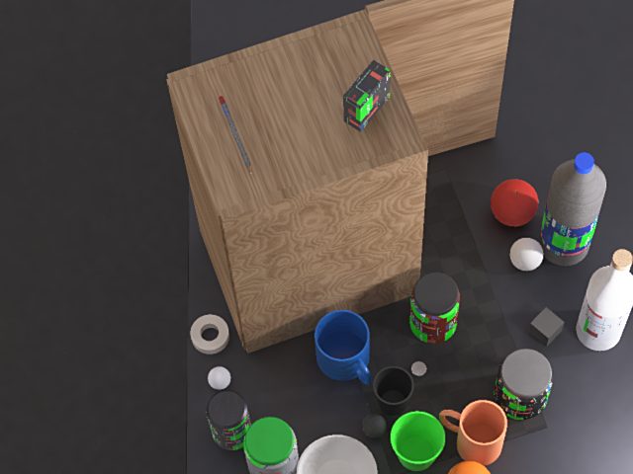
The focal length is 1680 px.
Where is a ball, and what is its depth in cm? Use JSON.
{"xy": [526, 254], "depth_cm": 285.0}
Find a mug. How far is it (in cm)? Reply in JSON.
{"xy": [343, 346], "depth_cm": 284.1}
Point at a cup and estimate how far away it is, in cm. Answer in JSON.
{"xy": [417, 439], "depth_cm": 276.8}
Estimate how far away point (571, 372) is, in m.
2.816
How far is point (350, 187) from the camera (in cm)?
241.5
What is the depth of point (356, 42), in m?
2.475
